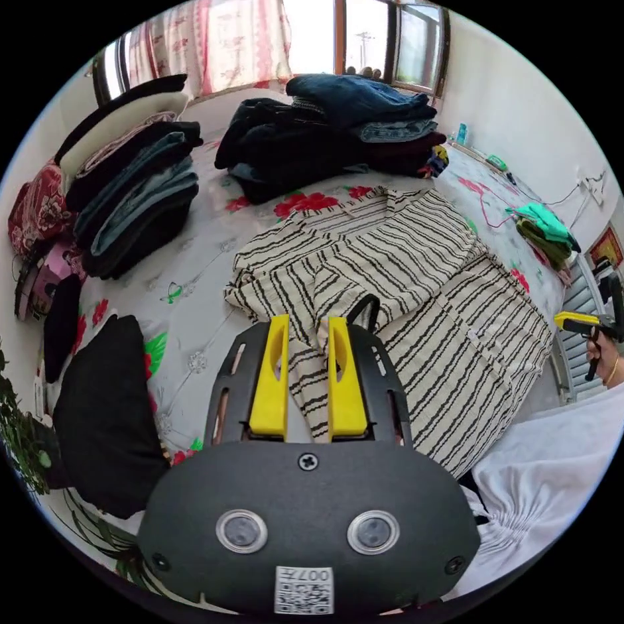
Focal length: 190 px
Question: What distance separates the flowered bed at pixel (191, 258) from point (329, 281)?
Answer: Approximately 31 centimetres

Question: Find which of point (329, 281) and point (174, 223) lies farther from the camera.
Answer: Point (174, 223)

Question: Are the camera and the flowered bed at pixel (191, 258) separated by more than 54 centimetres? (Y/N)
Answer: N

Question: What's the z-distance of point (251, 270) from the camera?
Answer: Approximately 29 centimetres

Question: Depth estimate for point (174, 436), please.
Answer: Approximately 20 centimetres

Question: Can you tell how far point (424, 380) is from the camera?
Answer: Approximately 23 centimetres

Question: depth of point (437, 434)
Answer: Approximately 19 centimetres

Question: Check whether the distance from the camera to point (432, 365) is below 10 centimetres. (Y/N)
Answer: N

